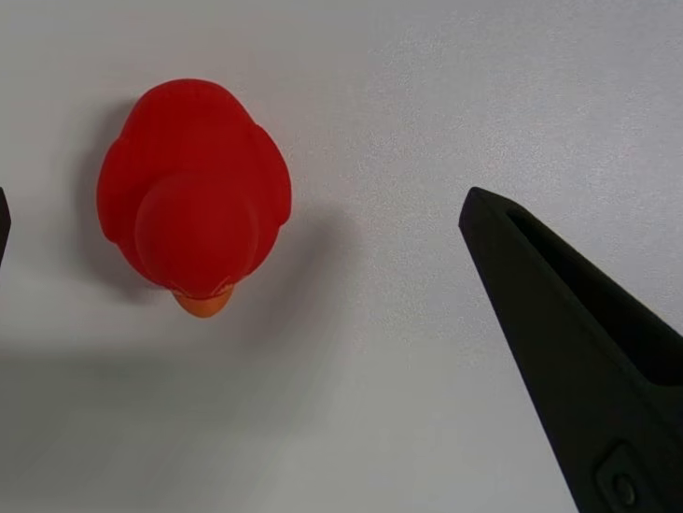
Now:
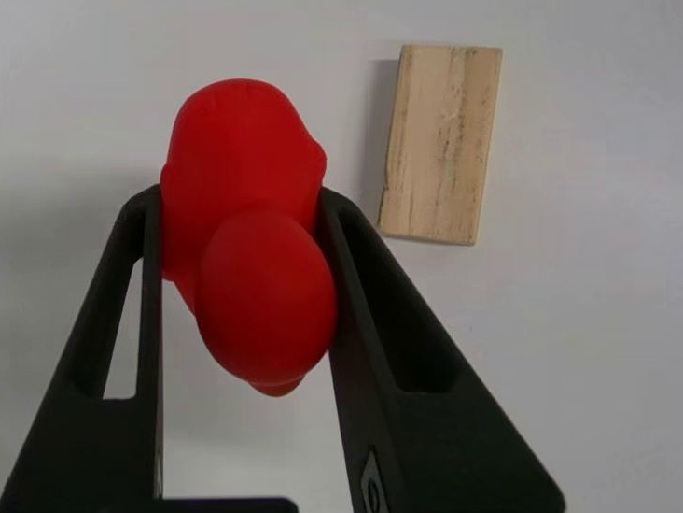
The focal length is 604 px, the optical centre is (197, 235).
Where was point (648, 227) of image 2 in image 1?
out of view
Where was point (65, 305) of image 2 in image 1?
out of view
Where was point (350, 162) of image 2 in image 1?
out of view
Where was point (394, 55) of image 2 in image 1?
out of view
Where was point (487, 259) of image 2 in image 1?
out of view
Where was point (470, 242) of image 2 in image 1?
out of view
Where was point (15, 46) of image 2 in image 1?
out of view
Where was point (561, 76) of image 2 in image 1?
out of view
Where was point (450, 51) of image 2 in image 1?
out of view
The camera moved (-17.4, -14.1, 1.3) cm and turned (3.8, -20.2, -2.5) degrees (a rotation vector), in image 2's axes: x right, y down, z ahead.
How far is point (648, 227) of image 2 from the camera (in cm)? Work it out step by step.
Same point in image 1: out of view, so can't triangulate
Depth: about 18.0 cm
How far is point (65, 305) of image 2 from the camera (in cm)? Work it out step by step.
Same point in image 1: out of view, so can't triangulate
Depth: about 25.9 cm
